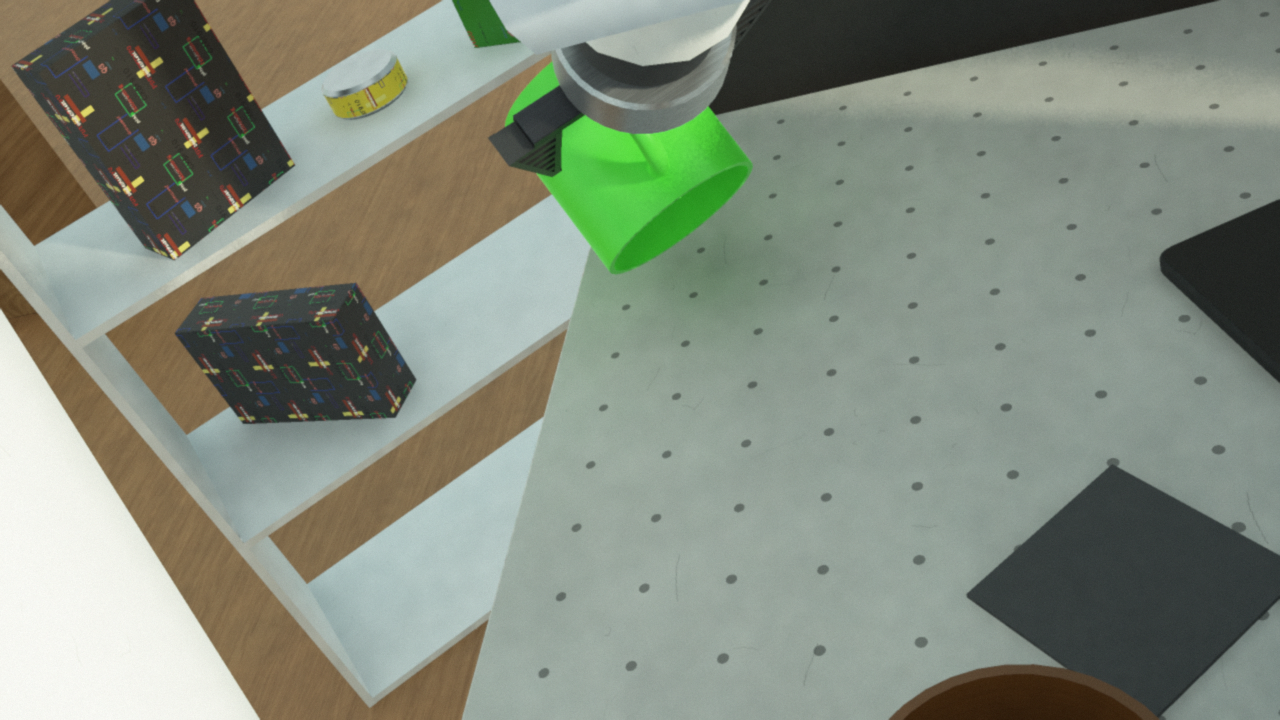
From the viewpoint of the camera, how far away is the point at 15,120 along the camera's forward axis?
8.407 feet

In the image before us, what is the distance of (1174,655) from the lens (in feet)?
1.40

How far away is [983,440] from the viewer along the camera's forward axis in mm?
526

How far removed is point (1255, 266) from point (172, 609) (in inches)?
18.77

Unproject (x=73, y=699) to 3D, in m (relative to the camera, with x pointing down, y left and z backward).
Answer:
(0.047, 0.078, -0.176)

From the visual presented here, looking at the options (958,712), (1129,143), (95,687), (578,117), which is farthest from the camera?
(1129,143)

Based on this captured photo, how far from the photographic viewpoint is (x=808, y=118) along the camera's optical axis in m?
0.76

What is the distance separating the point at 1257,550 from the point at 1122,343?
0.398 ft

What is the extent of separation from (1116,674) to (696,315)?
0.955ft

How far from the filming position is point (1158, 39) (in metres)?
0.69

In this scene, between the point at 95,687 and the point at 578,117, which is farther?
the point at 578,117

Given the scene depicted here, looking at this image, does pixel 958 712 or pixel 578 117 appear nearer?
pixel 958 712

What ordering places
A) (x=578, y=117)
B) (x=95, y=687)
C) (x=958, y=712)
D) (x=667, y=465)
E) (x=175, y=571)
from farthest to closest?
(x=175, y=571), (x=667, y=465), (x=578, y=117), (x=958, y=712), (x=95, y=687)

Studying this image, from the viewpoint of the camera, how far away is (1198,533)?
45.7 cm

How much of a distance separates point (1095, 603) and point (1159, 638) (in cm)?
2.5

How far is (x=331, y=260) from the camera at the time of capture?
236.4 cm

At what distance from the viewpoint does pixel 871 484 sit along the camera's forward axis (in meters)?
0.53

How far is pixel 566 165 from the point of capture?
61.2cm

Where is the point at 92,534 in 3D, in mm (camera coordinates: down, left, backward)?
(25, 79, -184)

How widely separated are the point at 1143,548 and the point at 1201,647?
0.149 feet

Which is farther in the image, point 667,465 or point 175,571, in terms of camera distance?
point 175,571

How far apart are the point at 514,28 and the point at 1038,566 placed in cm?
26.9

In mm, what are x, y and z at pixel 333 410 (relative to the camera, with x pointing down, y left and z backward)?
(57, 346, -1433)
